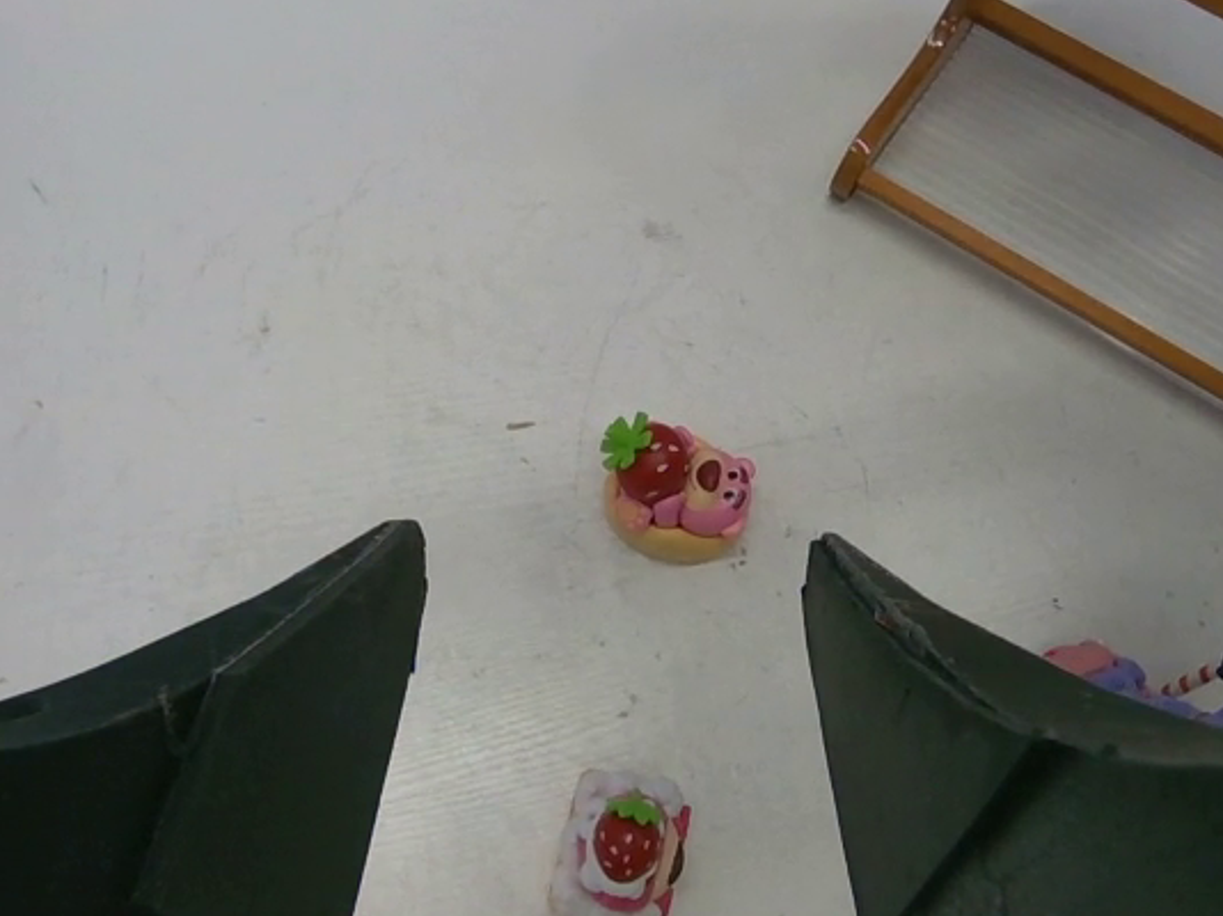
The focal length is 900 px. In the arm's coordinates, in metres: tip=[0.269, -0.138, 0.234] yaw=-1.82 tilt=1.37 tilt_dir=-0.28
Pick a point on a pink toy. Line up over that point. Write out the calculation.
Pink toy: pixel (624, 846)
Spot straight below the gripper: (551, 755)
Offset right in the picture ≈ 0.021 m
Offset up in the picture ≈ -0.036 m
Picture right, in the arm's axes = (cos(yaw), sin(yaw)) = (cos(-1.82), sin(-1.82)) = (-0.247, -0.969)
Picture up, in the arm's axes = (-sin(yaw), cos(yaw)) = (0.969, -0.247)
Move = offset right × picture right + offset up × picture up = 0.021 × (-0.247, -0.969) + (-0.036) × (0.969, -0.247) = (-0.040, -0.011) m
Target = tip + move = (0.269, -0.138) + (-0.040, -0.011) = (0.229, -0.149) m
Length of the move = √((-0.040)² + (-0.011)²) = 0.041 m
Lined up already (within 0.02 m)? 0.041 ≥ 0.02, so no
